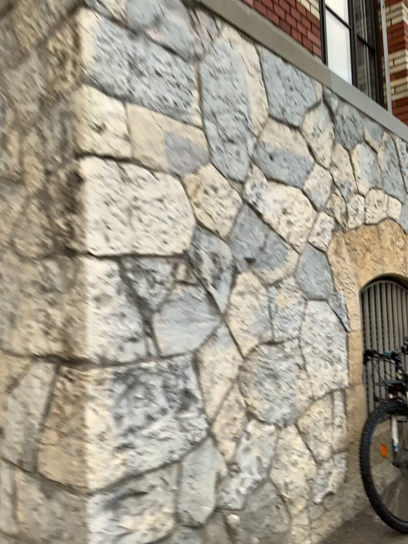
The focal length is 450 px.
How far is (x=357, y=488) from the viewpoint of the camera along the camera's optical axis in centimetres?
289

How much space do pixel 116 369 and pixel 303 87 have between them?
208 centimetres

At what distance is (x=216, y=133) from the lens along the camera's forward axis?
2146mm

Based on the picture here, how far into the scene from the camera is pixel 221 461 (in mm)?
1994

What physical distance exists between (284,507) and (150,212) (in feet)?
5.42

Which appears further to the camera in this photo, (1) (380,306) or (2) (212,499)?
(1) (380,306)

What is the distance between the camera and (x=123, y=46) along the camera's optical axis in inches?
70.1

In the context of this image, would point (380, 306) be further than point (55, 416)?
Yes

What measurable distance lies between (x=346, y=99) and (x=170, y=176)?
1907 millimetres

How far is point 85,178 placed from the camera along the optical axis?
1629 millimetres

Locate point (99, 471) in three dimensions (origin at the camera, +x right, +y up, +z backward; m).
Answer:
(-0.35, -0.69, -1.52)

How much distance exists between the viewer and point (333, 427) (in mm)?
2713

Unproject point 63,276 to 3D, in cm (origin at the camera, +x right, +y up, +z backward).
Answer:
(-50, -4, -164)

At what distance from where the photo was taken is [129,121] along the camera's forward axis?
176 centimetres

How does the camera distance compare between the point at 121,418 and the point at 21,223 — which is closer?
the point at 121,418

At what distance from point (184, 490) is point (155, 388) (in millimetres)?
452

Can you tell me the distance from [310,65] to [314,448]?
232 centimetres

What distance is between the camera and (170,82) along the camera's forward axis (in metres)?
1.95

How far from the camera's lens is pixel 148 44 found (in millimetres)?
1883

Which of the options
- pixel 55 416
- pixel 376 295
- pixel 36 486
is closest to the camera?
pixel 55 416

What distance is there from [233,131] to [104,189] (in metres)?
0.86

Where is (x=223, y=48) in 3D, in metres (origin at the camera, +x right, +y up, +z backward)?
(0.10, 1.06, -2.22)

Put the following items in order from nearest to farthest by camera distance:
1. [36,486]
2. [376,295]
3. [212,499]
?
[36,486], [212,499], [376,295]
